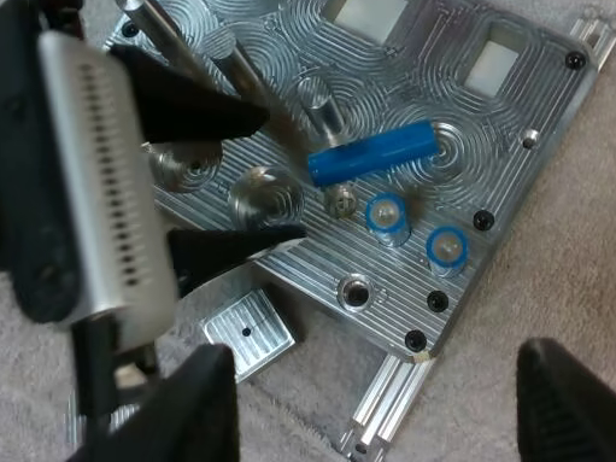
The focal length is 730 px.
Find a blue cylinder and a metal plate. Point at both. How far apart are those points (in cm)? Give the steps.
Blue cylinder: at (336, 165), depth ≈ 36.3 cm
Metal plate: at (402, 81), depth ≈ 38.6 cm
Gap across the image ≈ 5.7 cm
Depth gap = 38.6 - 36.3 = 2.3 cm
Straight-line distance = √(gap across the image² + depth gap²) = √(5.7² + 2.3²) = 6.1 cm
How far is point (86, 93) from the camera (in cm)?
19.9
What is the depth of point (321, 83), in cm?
34.7
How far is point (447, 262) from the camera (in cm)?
31.9
